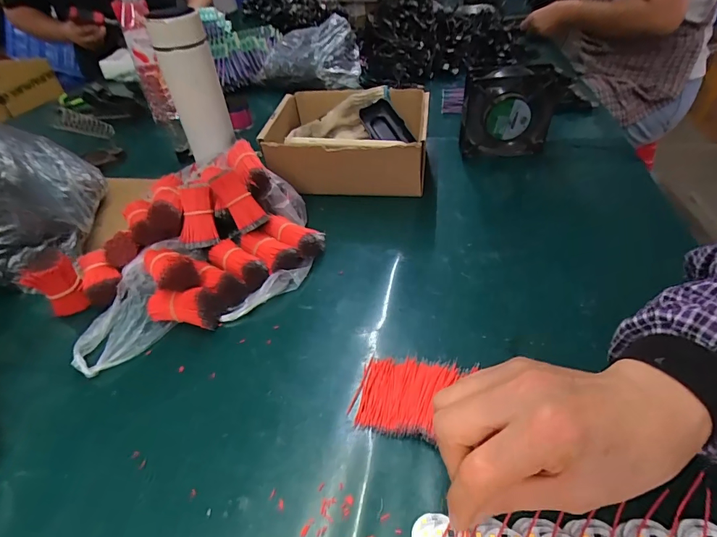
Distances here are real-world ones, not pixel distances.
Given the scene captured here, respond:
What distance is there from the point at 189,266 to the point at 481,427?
31.0 centimetres

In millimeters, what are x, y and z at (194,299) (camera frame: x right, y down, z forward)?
(-159, 31, 395)

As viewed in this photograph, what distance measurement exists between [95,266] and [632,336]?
50.5cm

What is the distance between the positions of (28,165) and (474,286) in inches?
20.71

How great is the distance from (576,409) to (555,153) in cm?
50.0

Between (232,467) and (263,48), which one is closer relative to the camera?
(232,467)

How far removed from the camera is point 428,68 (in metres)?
0.884

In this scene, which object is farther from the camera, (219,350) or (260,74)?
(260,74)

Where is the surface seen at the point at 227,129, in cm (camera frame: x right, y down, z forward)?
(-17.5, -18.5, 54.4)

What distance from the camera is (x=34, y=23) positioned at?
3.857 ft

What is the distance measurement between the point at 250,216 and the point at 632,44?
3.193 ft

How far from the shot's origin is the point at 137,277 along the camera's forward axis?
43.6cm

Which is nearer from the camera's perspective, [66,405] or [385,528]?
[385,528]

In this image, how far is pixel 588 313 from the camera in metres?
0.387

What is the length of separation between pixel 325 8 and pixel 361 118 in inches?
28.66

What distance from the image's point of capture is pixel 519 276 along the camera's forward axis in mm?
428

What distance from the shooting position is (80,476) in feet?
1.024

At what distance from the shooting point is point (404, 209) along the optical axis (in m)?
0.547

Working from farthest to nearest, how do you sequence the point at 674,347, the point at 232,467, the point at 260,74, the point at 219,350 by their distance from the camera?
the point at 260,74, the point at 219,350, the point at 232,467, the point at 674,347

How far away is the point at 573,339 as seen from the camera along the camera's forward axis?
0.366 meters

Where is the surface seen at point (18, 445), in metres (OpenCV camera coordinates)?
(-0.280, 0.146, 0.336)

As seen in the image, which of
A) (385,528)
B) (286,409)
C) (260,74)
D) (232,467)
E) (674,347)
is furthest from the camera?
(260,74)

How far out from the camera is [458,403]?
0.729 feet
